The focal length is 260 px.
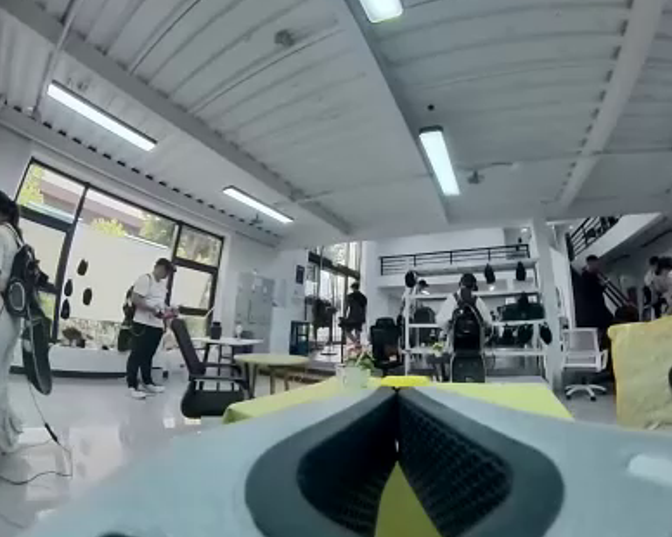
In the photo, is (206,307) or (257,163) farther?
(206,307)

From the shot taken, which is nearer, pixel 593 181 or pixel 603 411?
pixel 603 411

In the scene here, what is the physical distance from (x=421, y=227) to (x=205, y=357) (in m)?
3.74

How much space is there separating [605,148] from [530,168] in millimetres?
941

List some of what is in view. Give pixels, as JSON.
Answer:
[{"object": "people", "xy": [153, 326]}]

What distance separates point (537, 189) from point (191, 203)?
5.46m

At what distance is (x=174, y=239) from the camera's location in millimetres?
4309

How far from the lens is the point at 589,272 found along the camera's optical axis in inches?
117.79

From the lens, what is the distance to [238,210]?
4.66 m

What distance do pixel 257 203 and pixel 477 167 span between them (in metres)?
2.86

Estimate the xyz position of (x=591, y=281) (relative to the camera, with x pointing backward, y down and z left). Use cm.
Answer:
(-295.4, 24.9, -402.3)

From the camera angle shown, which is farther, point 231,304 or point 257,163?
point 231,304

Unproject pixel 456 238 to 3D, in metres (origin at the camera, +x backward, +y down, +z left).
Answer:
(-4.866, -0.616, -2.404)

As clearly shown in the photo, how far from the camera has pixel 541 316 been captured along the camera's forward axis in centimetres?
279.1

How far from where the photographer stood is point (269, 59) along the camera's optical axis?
174.0 centimetres

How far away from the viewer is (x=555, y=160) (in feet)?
7.49

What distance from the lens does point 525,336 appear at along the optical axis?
2839 millimetres

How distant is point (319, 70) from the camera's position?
180.6 centimetres
